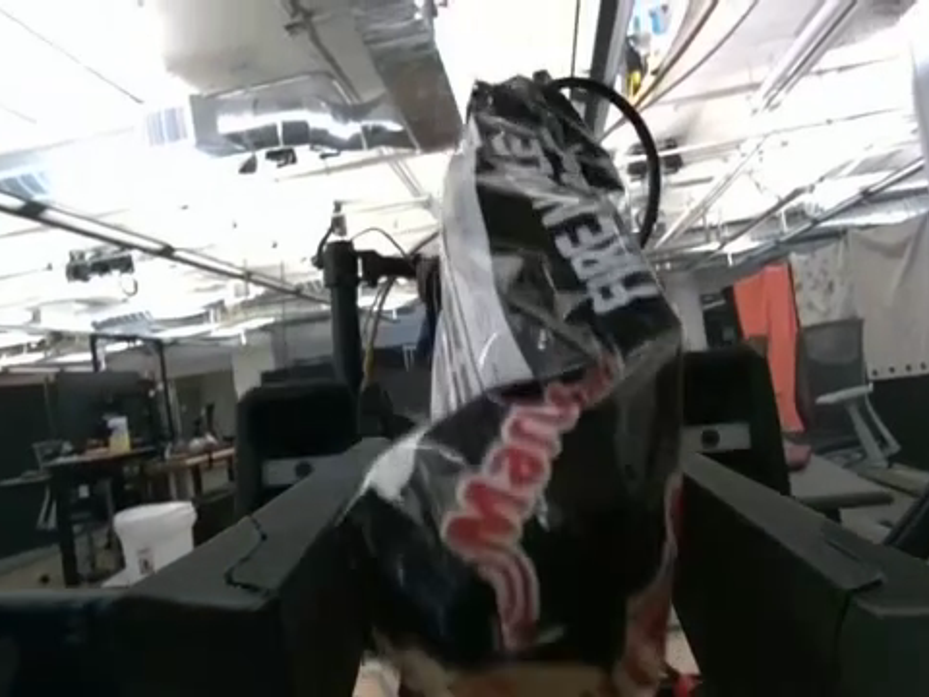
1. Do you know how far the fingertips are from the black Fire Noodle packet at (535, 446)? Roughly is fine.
roughly 0.04 m
